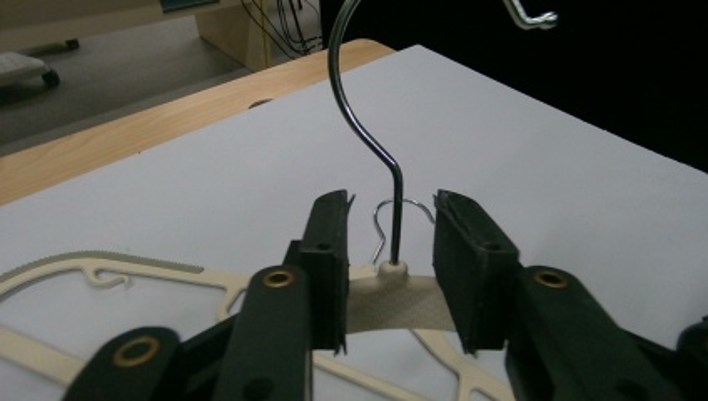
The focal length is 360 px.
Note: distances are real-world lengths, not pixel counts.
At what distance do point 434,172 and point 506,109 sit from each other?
158 millimetres

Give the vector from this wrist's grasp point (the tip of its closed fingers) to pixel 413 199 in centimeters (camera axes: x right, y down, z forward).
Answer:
(3.9, -0.8, 18.7)

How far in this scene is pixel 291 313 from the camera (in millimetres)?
61

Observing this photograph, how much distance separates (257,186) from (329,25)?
4.008 ft

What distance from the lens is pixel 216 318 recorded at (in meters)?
0.22

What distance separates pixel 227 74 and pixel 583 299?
176.7cm

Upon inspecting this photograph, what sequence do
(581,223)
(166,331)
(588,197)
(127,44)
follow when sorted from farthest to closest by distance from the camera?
(127,44)
(588,197)
(581,223)
(166,331)

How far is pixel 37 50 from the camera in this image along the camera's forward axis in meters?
1.62

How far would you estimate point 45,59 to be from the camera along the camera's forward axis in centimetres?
158.2

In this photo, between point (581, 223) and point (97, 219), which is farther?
point (581, 223)

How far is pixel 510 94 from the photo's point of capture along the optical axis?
0.44 m

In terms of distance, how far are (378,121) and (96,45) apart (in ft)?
6.33

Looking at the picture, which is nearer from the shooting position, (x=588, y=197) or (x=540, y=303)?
(x=540, y=303)

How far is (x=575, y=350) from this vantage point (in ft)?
0.17

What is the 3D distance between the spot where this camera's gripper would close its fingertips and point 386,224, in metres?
0.17

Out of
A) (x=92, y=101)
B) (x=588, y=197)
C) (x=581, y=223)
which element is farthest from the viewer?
(x=92, y=101)

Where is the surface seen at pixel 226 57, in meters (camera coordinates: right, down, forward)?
(-0.614, -0.685, 1.727)

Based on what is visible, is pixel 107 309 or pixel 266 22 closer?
pixel 107 309

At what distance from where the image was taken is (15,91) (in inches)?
54.95

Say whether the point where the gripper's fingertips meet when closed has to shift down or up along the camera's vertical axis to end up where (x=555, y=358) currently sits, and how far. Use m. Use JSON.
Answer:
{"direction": "down", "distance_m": 0.016}

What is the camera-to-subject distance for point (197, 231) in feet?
0.86

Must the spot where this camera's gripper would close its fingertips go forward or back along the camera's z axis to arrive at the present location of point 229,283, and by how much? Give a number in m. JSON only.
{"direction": "forward", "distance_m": 0.120}

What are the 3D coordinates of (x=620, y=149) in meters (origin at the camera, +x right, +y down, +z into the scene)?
(0.279, -0.054, 0.377)

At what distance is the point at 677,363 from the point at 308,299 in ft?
0.21

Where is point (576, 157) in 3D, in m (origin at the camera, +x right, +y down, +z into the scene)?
(0.223, -0.043, 0.361)

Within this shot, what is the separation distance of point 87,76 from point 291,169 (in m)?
1.69

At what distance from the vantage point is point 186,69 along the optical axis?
162.5 centimetres
